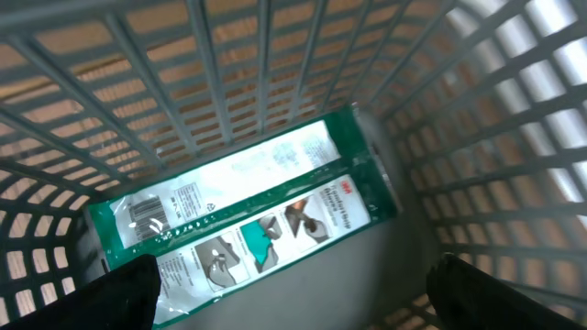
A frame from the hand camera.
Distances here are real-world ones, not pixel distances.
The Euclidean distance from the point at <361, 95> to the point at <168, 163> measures nine inches.
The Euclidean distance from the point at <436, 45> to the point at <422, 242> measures eight inches.
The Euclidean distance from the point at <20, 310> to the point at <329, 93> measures twelve inches.
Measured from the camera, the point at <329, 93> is twelve inches away.
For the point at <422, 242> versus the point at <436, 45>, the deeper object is the point at <422, 242>.
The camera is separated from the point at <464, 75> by nine inches.
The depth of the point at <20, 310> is eight inches.
